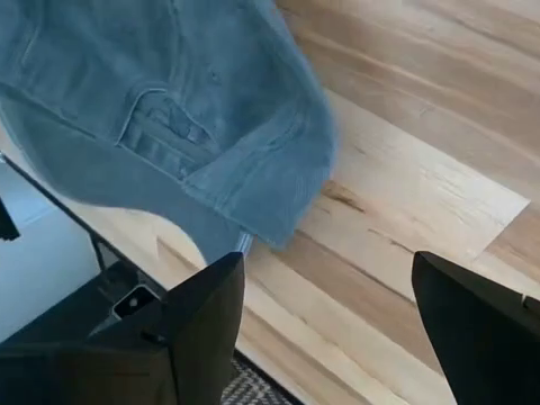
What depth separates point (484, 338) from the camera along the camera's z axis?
0.228 feet

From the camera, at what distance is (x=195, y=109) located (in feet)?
0.699

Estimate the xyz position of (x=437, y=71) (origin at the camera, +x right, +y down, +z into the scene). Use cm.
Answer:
(6.3, -4.9, 13.2)

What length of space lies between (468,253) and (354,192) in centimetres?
6.1

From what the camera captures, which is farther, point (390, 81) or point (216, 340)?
point (390, 81)

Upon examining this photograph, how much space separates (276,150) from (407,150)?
0.188 ft

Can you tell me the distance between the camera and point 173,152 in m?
0.242

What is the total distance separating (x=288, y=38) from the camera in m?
0.150

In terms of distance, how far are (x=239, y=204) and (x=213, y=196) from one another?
0.012 meters

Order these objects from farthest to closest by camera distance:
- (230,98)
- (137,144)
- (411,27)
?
(137,144) → (230,98) → (411,27)

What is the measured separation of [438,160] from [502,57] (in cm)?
4.5

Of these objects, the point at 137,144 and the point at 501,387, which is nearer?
the point at 501,387

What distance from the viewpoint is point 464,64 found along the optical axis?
0.409ft

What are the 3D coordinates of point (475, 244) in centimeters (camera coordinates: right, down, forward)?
(9.3, 1.9, 15.8)

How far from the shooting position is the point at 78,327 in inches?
74.56

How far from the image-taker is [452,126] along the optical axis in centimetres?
13.8

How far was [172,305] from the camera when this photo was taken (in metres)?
0.073
